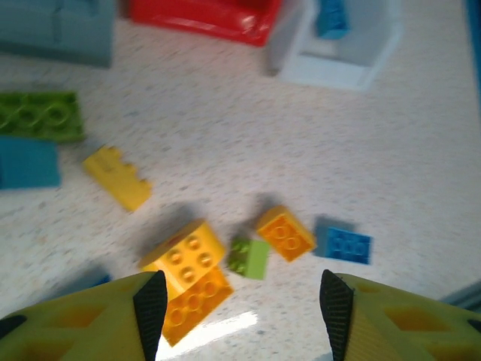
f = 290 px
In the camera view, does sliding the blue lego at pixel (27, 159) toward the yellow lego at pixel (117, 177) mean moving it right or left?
right
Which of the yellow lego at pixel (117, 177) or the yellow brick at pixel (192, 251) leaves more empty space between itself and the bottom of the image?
the yellow lego
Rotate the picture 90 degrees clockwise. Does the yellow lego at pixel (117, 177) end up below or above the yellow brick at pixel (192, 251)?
above
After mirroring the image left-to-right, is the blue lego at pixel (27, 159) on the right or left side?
right
